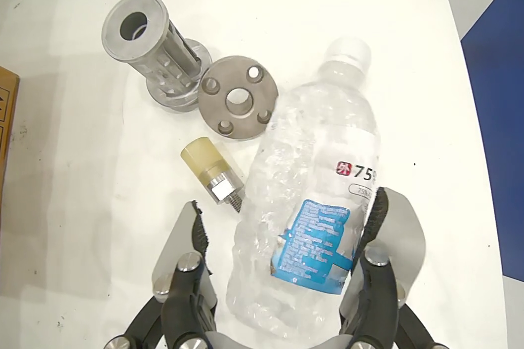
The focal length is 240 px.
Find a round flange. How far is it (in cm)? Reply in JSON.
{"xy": [243, 116], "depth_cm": 17.0}
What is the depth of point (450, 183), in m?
0.171
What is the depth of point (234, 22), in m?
0.200
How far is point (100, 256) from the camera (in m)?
0.206
